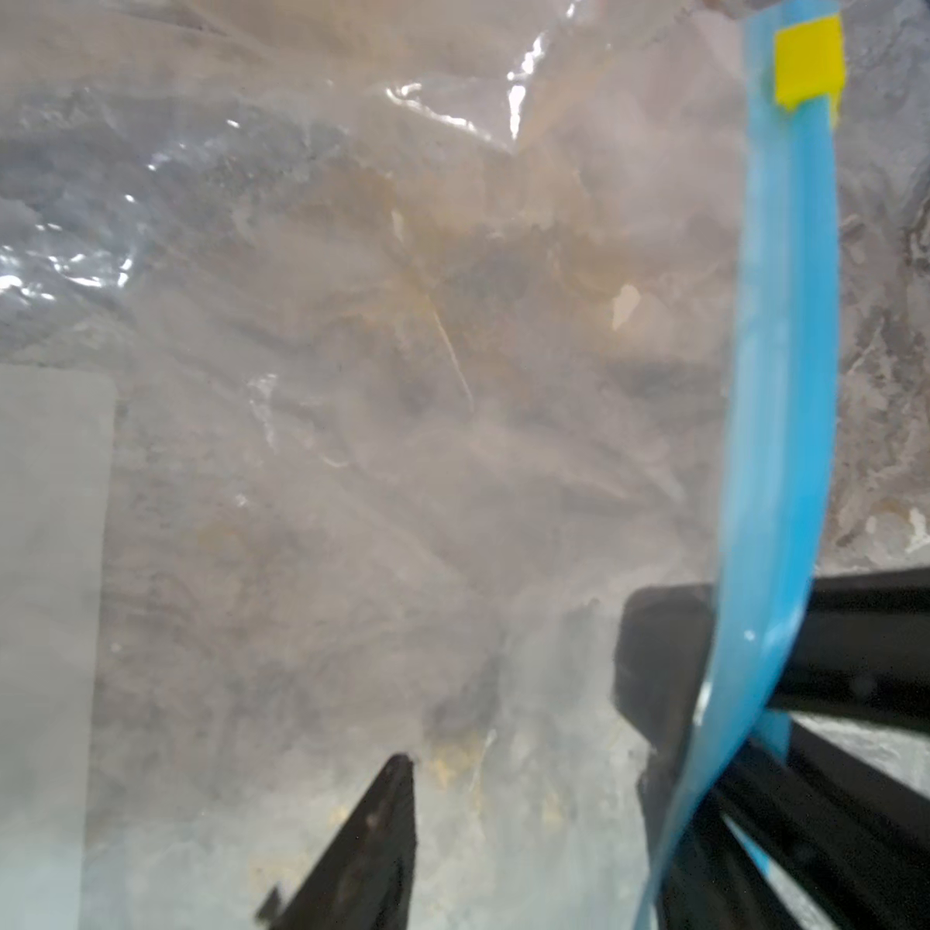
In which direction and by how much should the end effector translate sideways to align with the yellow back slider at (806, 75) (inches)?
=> To line the gripper up with the yellow back slider at (806, 75), it needs to move 1.5 inches right.
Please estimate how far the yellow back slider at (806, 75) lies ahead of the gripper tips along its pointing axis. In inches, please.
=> The yellow back slider at (806, 75) lies ahead of the gripper tips, along the gripper axis, by 1.0 inches.
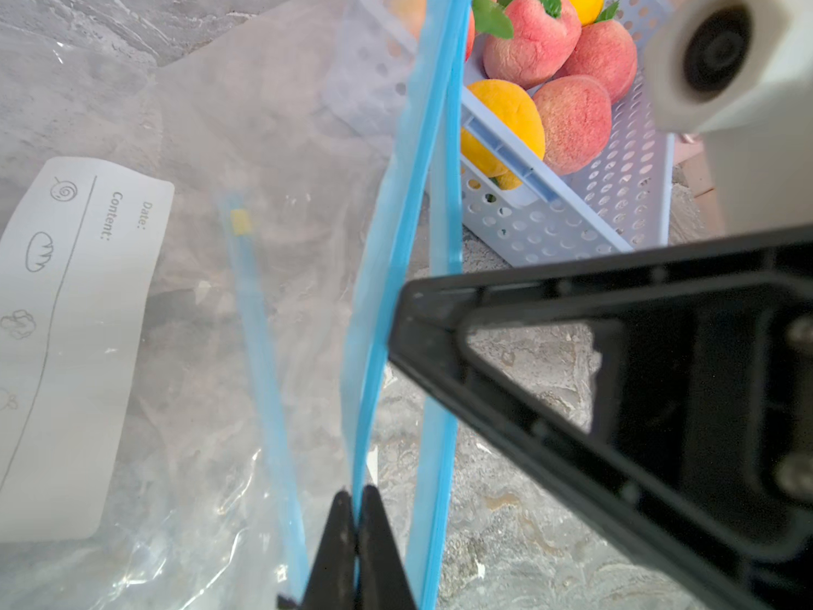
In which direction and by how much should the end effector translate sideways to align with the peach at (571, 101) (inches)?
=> To line the gripper up with the peach at (571, 101), it needs to move 6.4 inches right.
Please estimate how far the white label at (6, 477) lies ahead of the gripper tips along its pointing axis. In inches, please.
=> The white label at (6, 477) lies ahead of the gripper tips, along the gripper axis, by 1.5 inches.
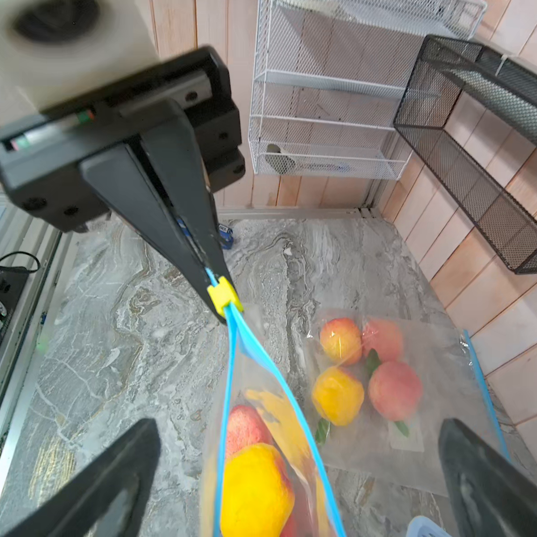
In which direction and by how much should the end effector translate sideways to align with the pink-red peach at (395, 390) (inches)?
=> To line the gripper up with the pink-red peach at (395, 390), it needs to move 5.2 inches right.
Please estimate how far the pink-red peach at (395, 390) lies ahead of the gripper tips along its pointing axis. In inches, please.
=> The pink-red peach at (395, 390) lies ahead of the gripper tips, along the gripper axis, by 10.0 inches.
